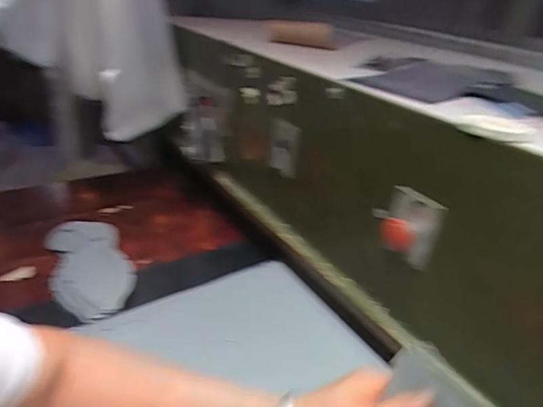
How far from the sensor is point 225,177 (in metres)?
0.864

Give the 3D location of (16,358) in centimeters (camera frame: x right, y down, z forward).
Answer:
(-18.2, 11.1, 29.7)

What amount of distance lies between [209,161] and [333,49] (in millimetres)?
340

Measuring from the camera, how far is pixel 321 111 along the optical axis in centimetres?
61.2

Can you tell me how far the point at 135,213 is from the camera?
0.907m

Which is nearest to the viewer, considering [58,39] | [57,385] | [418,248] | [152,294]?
[57,385]

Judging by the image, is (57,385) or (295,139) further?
(295,139)

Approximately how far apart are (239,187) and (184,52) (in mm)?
324

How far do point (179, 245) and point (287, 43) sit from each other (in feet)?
1.559

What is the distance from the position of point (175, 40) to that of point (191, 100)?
0.130m

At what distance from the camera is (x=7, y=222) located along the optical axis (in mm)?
871

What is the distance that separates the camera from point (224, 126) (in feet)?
2.803

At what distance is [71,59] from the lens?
782 millimetres

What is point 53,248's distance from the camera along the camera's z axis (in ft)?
2.473

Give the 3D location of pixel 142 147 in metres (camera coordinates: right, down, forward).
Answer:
(-0.394, -0.172, 1.266)

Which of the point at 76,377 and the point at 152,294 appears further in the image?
the point at 152,294

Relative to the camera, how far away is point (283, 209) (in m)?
0.751

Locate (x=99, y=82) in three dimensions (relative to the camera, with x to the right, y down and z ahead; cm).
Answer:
(-31.7, -22.4, 76.4)

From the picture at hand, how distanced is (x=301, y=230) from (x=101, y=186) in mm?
527

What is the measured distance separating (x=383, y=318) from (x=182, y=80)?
0.686m

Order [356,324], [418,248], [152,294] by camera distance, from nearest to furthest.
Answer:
[418,248] → [356,324] → [152,294]

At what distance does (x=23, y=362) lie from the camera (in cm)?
30.1

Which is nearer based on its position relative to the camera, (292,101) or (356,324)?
(356,324)
